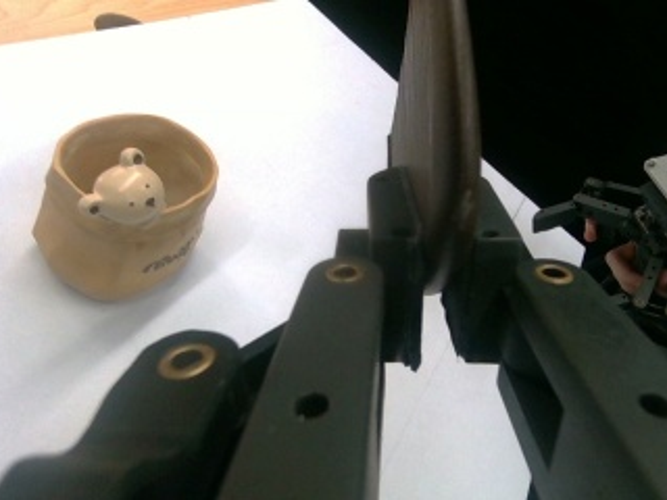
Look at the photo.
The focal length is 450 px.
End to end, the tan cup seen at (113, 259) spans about 10.5 cm.
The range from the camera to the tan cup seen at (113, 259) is 23.0 cm.
